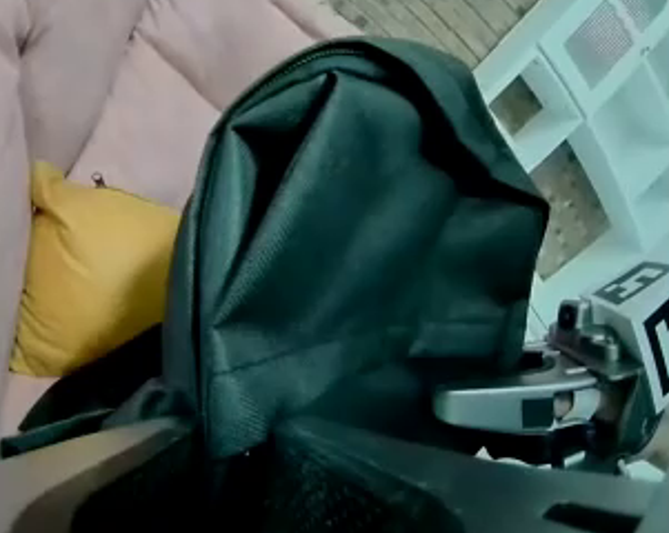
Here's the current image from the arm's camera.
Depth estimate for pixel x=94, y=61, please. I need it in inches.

About 7.9 in from the camera.

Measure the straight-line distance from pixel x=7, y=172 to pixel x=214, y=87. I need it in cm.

Just about 25.3 cm.

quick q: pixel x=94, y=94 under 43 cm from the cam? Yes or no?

yes

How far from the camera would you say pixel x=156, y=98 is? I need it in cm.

Estimated at 28.6 cm.

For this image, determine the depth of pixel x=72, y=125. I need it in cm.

About 20.8 cm from the camera.

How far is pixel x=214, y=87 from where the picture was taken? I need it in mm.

Pixel x=214, y=87 sits about 330 mm away.

